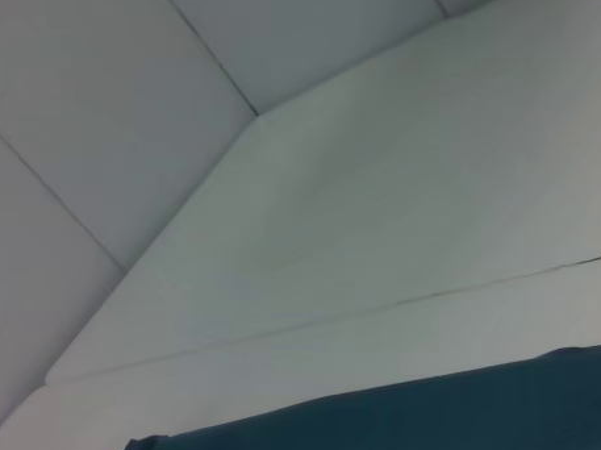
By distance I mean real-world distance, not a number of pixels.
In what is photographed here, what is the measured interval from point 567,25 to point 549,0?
0.11 m

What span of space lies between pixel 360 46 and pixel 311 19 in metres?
0.09

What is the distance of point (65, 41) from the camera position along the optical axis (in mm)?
1154

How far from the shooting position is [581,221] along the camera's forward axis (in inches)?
21.09

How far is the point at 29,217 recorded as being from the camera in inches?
41.59

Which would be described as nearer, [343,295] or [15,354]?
[343,295]

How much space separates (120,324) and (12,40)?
0.44m

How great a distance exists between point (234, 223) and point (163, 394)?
1.025 feet

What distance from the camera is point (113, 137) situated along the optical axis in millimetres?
1177

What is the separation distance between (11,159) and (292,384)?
2.063ft

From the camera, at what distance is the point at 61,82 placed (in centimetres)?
113.5

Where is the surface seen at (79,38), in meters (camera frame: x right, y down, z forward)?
(-0.327, -0.276, 1.172)

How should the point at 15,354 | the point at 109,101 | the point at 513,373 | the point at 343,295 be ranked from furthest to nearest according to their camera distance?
the point at 109,101 > the point at 15,354 > the point at 343,295 > the point at 513,373

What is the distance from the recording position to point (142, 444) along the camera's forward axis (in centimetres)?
64.3

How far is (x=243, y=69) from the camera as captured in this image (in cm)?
133.2

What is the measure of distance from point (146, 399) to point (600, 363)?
45.9cm

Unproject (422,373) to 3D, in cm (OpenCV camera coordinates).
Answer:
(7.8, 9.4, 51.1)

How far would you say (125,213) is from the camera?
116.3cm

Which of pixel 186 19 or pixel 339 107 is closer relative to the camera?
pixel 339 107

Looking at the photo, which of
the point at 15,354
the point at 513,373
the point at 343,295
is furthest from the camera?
the point at 15,354

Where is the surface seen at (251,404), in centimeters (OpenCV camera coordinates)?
(-3.7, 13.8, 61.5)

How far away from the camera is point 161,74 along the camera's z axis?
1263 mm

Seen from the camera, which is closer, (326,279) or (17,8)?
(326,279)
